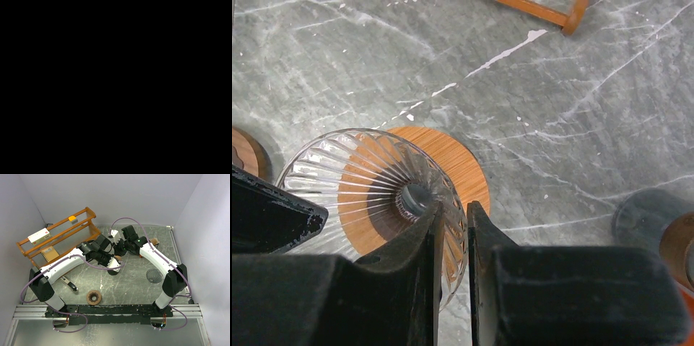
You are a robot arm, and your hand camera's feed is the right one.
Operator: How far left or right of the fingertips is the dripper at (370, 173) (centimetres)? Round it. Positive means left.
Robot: 6
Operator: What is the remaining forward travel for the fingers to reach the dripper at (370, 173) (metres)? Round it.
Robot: 0.03
